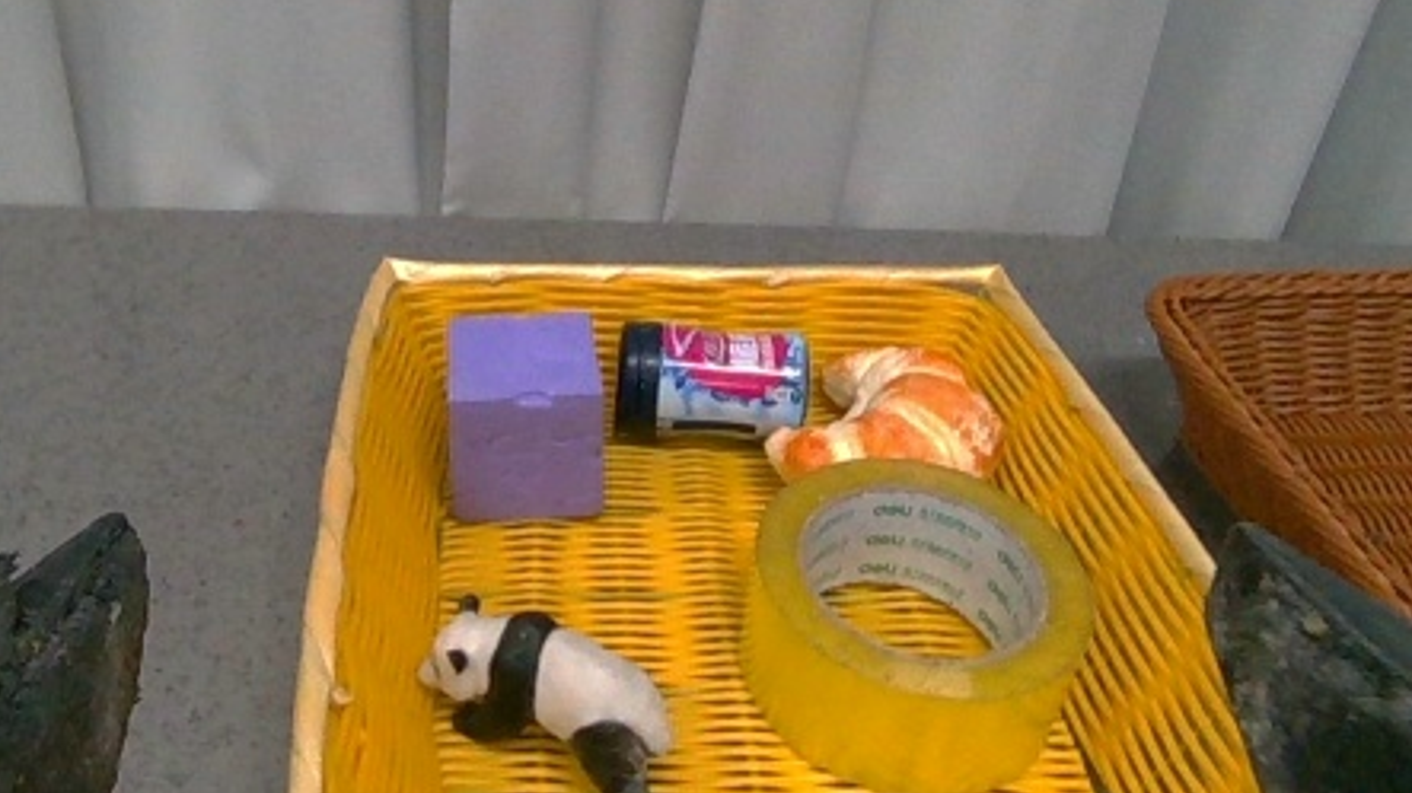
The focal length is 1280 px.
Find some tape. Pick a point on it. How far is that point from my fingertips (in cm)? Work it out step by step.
Where the fingertips would meet: at (679, 562), depth: about 10.2 cm
Tape: at (922, 727), depth: about 38.3 cm
Ahead = object depth - fingertip depth = 38.3 - 10.2 = 28.1 cm
Right of the fingertips: about 10.2 cm
Down from the fingertips: about 10.1 cm
Total distance = sqrt(ahead^2 + right^2 + down^2) = sqrt(28.1^2 + 10.2^2 + 10.1^2) = 31.6 cm
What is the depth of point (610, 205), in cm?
72.4
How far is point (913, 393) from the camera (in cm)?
50.1
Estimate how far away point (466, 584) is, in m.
0.471
